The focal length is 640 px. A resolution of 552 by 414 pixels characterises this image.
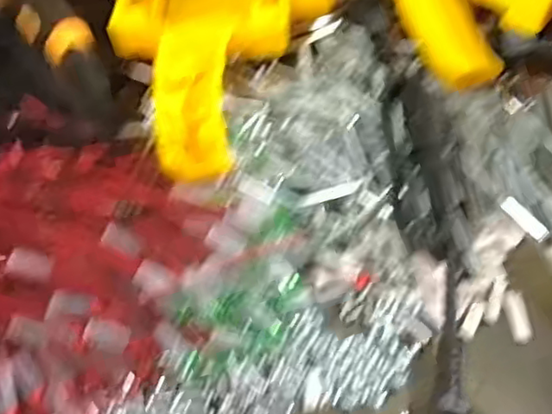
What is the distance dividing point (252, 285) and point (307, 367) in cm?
4.7

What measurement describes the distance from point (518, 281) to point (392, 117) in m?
0.11

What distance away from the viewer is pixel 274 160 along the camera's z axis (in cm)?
35.3

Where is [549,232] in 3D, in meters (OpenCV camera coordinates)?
(0.150, 0.014, 0.341)

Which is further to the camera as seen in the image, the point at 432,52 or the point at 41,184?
the point at 432,52

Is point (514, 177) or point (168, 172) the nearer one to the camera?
point (168, 172)

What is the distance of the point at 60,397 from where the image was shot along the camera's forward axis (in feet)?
0.92

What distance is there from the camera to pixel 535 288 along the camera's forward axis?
1.074ft

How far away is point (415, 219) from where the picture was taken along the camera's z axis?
1.100ft

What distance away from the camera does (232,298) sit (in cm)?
30.3

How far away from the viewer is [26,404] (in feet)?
0.91

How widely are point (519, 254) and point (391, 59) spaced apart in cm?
14.1

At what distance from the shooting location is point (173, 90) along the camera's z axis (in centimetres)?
33.9

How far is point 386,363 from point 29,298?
16.6cm

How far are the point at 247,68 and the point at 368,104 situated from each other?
78mm

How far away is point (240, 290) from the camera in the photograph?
305 mm

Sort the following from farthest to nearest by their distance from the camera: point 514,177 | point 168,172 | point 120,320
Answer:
point 514,177 → point 168,172 → point 120,320

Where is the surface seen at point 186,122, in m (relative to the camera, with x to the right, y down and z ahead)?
(-0.045, -0.044, 0.328)

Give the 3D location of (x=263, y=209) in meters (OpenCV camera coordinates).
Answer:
(-0.005, 0.001, 0.312)

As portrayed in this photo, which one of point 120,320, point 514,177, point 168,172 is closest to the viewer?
point 120,320

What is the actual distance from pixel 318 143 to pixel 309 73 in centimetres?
5.6

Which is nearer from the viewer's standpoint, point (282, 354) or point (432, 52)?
point (282, 354)

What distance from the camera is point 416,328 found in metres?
0.31
